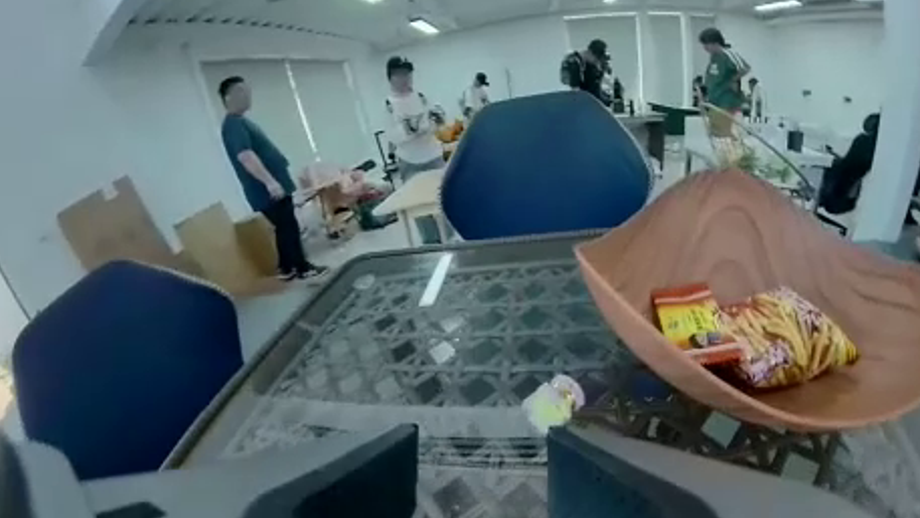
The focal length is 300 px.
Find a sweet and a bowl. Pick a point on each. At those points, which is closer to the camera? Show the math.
Sweet: pixel (554, 404), depth ≈ 16.7 cm
Bowl: pixel (725, 230), depth ≈ 22.6 cm
Comparison: 16.7 < 22.6
Answer: sweet
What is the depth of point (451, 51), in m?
4.85
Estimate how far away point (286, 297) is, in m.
2.28
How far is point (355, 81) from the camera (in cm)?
477.5
